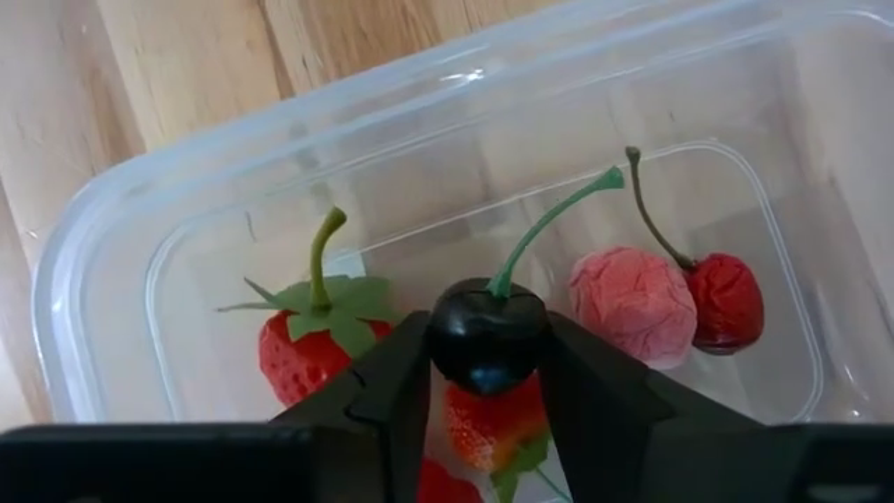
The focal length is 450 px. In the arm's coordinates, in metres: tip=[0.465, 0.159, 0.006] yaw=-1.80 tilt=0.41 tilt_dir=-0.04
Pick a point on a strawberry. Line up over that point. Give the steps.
Strawberry: pixel (327, 326)
Going straight down, the gripper lands at: (492, 334)
Gap right in the image ~ -0.039 m
Gap up in the image ~ 0.003 m
Image right, in the arm's axes = (cos(yaw), sin(yaw)) = (cos(-1.80), sin(-1.80)) = (-0.227, -0.974)
Image up, in the arm's axes = (-sin(yaw), cos(yaw)) = (0.974, -0.227)
Move = gap right * image right + gap up * image up = -0.039 * (-0.227, -0.974) + 0.003 * (0.974, -0.227) = (0.012, 0.037) m
Goal = tip + move = (0.465, 0.159) + (0.012, 0.037) = (0.477, 0.196) m
Length of the move = sqrt(0.012**2 + 0.037**2) = 0.039 m
Lined up before moving (within 0.02 m)? 0.039 >= 0.02, so no
